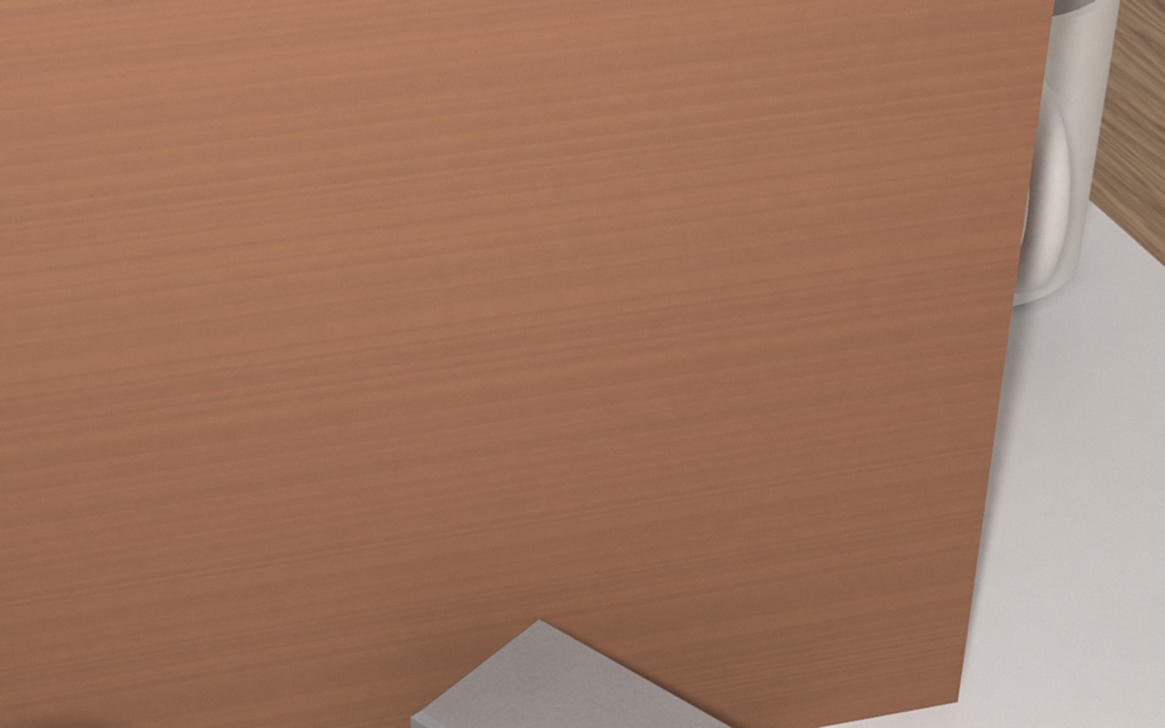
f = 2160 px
Of the spot at (740,187) and the spot at (714,708), the shallower in depth is the spot at (740,187).
The depth of the spot at (605,567) is 16.3 inches.
Seen from the camera, the spot at (1082,125) lies at a depth of 22.2 inches.
Looking at the spot at (1018,517) and the spot at (4,201), the one further back is the spot at (1018,517).
Looking through the camera, the spot at (423,275) is about 14.4 inches away.
